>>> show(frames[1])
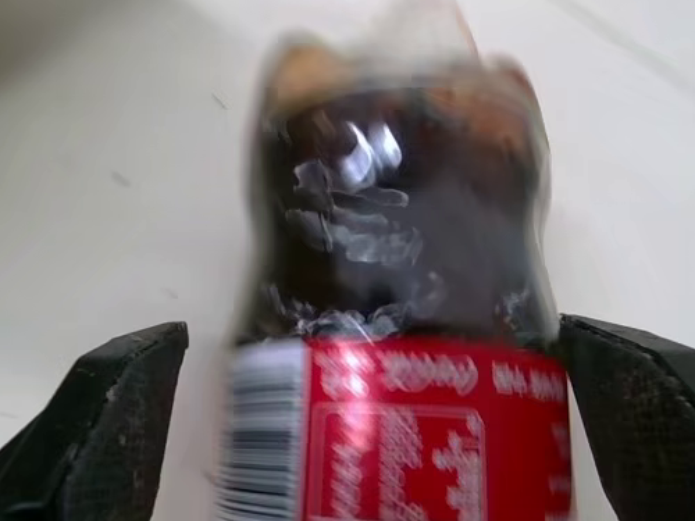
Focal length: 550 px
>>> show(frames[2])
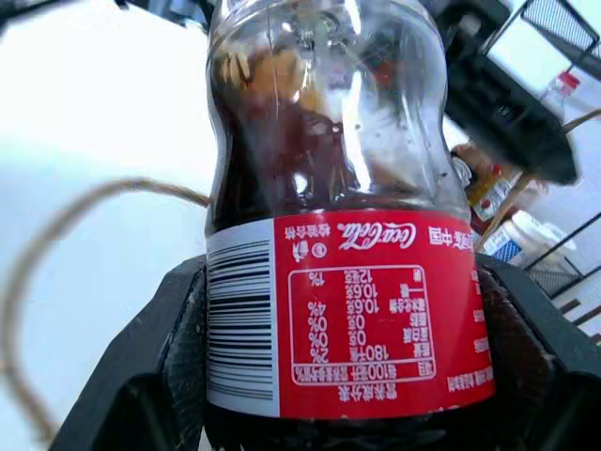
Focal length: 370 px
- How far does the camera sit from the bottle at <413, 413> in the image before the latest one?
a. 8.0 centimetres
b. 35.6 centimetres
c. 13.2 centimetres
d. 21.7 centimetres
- a. 8.0 centimetres
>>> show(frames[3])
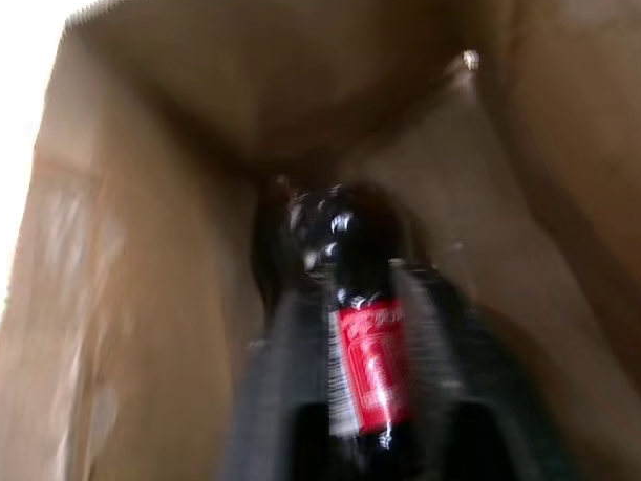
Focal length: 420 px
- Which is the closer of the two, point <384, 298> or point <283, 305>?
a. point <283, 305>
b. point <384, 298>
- a. point <283, 305>
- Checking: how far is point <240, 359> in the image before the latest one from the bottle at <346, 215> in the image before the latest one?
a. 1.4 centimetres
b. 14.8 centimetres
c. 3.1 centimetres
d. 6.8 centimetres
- c. 3.1 centimetres
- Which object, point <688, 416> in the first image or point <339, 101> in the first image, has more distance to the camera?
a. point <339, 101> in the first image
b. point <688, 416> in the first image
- a. point <339, 101> in the first image
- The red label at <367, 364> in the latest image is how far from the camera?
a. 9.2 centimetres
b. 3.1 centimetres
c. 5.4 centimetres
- a. 9.2 centimetres
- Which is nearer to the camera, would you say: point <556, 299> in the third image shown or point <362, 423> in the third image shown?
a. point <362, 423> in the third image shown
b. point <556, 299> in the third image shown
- a. point <362, 423> in the third image shown
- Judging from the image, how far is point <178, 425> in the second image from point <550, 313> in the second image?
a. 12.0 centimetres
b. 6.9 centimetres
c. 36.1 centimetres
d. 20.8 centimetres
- b. 6.9 centimetres
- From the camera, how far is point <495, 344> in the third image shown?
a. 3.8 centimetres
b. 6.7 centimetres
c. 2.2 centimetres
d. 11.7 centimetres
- b. 6.7 centimetres
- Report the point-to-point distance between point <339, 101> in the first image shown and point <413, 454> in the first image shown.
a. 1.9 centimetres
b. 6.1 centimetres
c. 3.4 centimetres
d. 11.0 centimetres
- b. 6.1 centimetres
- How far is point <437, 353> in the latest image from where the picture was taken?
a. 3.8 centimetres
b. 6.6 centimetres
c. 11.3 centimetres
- b. 6.6 centimetres
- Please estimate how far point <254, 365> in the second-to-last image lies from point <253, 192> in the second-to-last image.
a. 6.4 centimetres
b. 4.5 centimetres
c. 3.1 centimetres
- c. 3.1 centimetres
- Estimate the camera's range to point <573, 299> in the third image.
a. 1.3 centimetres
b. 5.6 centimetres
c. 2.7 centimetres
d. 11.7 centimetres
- d. 11.7 centimetres
